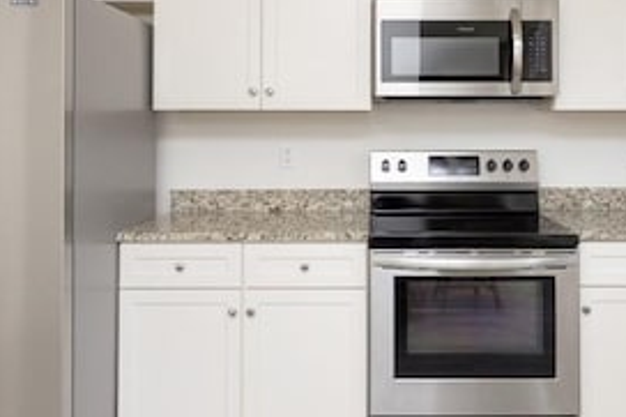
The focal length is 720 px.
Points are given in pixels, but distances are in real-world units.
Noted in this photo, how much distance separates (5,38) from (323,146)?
1.51m

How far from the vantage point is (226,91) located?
3.07m

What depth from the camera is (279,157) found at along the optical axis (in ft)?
11.1

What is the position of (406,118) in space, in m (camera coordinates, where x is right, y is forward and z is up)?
(0.44, 3.30, 0.42)

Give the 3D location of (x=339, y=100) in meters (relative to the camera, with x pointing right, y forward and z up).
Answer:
(0.12, 3.04, 0.47)

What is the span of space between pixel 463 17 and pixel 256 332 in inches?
59.4

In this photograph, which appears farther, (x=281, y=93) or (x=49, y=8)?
(x=281, y=93)

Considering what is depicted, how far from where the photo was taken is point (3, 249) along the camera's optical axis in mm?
2321

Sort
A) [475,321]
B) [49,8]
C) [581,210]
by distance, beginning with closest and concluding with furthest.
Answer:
[49,8] → [475,321] → [581,210]

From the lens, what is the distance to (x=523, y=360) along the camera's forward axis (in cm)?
265

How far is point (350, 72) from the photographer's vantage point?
302 cm

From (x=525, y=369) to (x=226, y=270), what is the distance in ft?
3.85

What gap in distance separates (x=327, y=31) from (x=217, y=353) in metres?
1.38

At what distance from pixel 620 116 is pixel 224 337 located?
80.4 inches

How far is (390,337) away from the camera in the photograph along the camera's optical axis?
267 centimetres

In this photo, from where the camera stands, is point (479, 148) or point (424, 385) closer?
point (424, 385)

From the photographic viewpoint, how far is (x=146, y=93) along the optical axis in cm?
309

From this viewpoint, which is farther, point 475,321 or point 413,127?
point 413,127

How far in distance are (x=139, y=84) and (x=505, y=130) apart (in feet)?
5.39

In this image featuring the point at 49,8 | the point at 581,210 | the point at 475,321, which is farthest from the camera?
the point at 581,210

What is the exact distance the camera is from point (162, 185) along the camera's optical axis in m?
3.44

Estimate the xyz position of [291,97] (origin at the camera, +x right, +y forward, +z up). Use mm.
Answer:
(-85, 3060, 479)

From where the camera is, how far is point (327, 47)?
302 cm
